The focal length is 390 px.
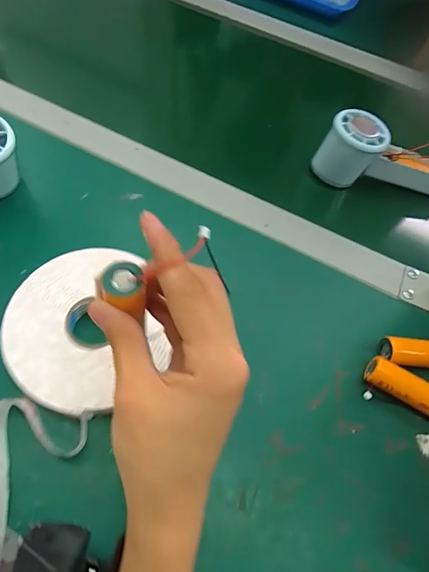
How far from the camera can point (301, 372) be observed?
0.324 m

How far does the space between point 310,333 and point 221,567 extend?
181 millimetres

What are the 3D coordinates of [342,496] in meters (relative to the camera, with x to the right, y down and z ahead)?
(0.085, 0.144, 0.281)

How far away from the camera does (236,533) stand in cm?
25.7

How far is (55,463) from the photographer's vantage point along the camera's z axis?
256 mm

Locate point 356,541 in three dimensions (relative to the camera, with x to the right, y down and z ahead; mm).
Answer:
(91, 167, 270)

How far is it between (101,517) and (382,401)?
0.220 meters

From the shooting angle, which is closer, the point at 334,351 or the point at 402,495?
the point at 402,495

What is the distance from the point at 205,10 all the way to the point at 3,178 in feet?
1.435

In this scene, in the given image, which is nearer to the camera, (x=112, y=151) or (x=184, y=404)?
(x=184, y=404)

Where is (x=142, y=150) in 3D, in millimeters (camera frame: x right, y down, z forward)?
(-80, -145, 406)

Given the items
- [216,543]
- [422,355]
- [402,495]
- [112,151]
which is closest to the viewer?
[216,543]

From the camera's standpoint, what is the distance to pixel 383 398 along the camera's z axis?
0.317 metres

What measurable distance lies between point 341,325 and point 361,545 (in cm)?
15.5

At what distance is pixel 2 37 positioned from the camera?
1.120m

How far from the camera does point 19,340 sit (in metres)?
0.270

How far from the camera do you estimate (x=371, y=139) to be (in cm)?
38.8

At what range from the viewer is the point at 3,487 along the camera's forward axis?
24.1cm

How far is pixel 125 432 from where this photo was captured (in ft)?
0.555

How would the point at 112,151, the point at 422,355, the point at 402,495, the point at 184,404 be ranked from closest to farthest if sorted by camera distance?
1. the point at 184,404
2. the point at 402,495
3. the point at 422,355
4. the point at 112,151

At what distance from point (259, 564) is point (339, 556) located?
5.3 cm

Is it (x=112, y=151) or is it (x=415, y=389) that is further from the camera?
(x=112, y=151)

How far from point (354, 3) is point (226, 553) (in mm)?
744
